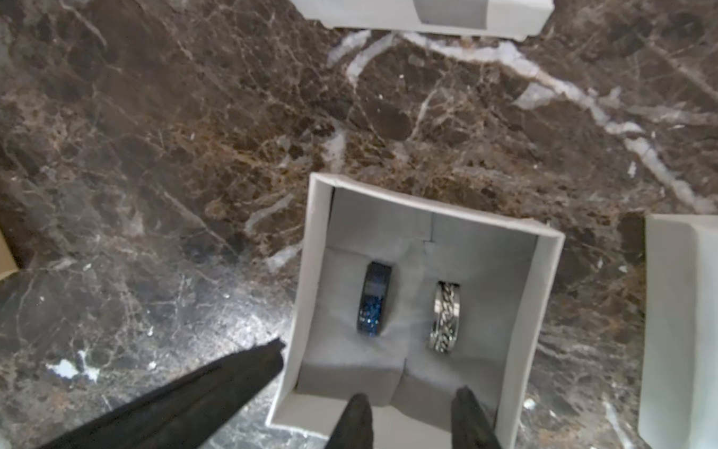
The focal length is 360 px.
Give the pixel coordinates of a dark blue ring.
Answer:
(374,298)

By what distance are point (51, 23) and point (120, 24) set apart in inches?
1.19

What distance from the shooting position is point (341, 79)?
13.3 centimetres

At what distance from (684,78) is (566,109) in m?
0.040

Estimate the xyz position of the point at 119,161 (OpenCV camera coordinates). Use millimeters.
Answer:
(-95, -24, 159)

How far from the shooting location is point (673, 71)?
0.105 meters

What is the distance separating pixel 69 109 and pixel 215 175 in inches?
2.63

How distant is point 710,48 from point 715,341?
89 millimetres

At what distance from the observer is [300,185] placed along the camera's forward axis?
14.1cm

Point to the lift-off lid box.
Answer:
(537, 288)

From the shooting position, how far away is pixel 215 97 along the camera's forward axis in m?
0.146

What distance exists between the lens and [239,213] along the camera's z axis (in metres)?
0.148

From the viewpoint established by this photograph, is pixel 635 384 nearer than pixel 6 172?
Yes

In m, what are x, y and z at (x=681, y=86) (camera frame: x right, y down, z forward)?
(0.110, -0.044, 0.104)

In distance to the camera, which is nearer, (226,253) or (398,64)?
(398,64)

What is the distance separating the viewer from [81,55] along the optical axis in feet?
0.516

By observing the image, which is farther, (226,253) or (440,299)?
(226,253)

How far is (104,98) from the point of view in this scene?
0.515 feet

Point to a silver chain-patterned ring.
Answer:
(445, 317)

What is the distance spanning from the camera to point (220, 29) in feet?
0.466
